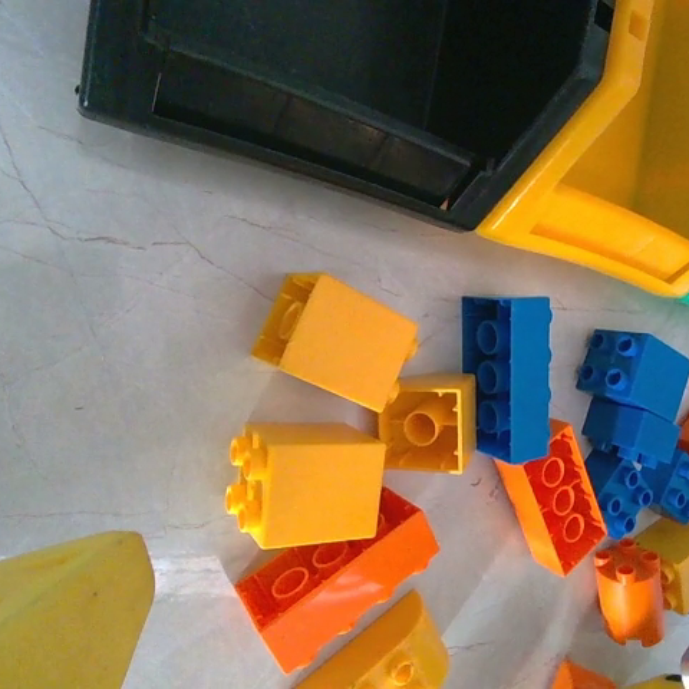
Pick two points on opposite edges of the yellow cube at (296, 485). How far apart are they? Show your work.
Physical span ≈ 5.0 cm
Edges: (228, 485), (381, 485)
Span in the image = 381 − 228 = 153 px
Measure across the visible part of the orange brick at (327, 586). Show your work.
Physical span ≈ 6.3 cm
Edges: (259, 632), (427, 520)
Span in the image = √((427 − 259)² + (632 − 520)²) = 202 px
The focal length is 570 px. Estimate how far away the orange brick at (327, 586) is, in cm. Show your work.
Depth = focal length × physical span ÷ span in the image = 570 × 6.3 ÷ 202 = 17.8 cm
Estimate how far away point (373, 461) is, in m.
0.181
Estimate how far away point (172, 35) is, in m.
0.128
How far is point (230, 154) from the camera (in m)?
0.154
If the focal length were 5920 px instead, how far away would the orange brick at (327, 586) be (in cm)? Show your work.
Depth = focal length × physical span ÷ span in the image = 5920 × 6.3 ÷ 202 = 184.6 cm
